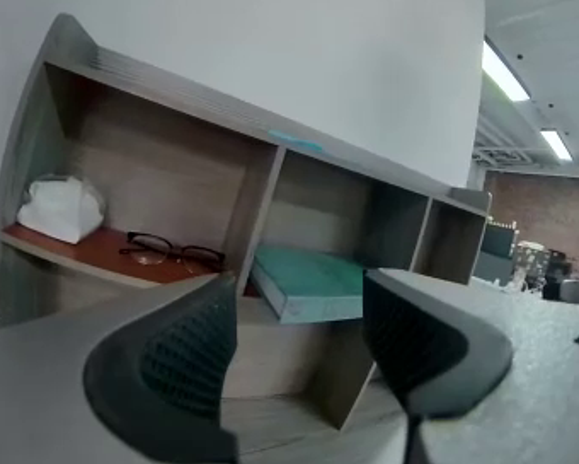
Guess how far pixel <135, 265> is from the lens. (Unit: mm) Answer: It's roughly 311 millimetres from the lens.
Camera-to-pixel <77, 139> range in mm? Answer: That's 308 millimetres.
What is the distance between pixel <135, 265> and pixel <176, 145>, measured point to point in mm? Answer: Approximately 186 millimetres.
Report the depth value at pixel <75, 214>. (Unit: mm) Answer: It's 275 millimetres away.
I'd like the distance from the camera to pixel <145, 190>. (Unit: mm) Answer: Estimated at 372 millimetres.
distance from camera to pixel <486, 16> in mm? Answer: Roughly 1175 millimetres.
